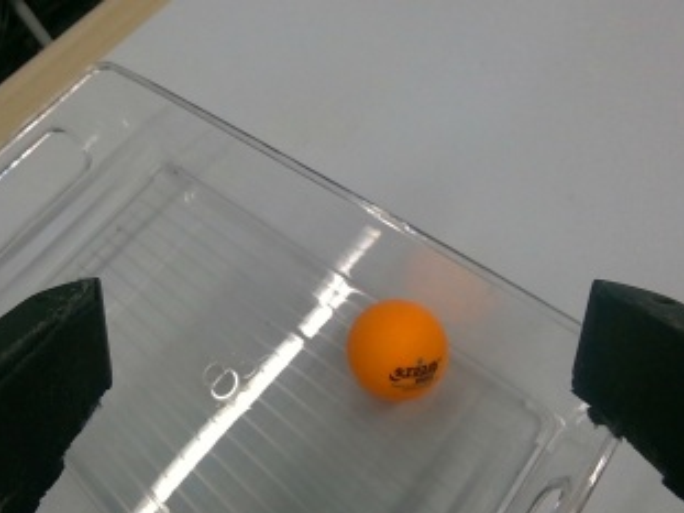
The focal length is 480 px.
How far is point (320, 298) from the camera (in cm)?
23.9
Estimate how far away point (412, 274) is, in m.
0.237
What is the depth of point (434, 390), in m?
0.210
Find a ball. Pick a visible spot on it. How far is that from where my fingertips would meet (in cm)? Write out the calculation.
Where the fingertips would meet: pixel (339, 295), depth: about 11.4 cm
Ball: pixel (399, 351), depth: about 17.7 cm
Ahead = object depth - fingertip depth = 17.7 - 11.4 = 6.3 cm
Right of the fingertips: about 2.7 cm
Down from the fingertips: about 2.5 cm
Total distance = sqrt(ahead^2 + right^2 + down^2) = sqrt(6.3^2 + 2.7^2 + 2.5^2) = 7.3 cm
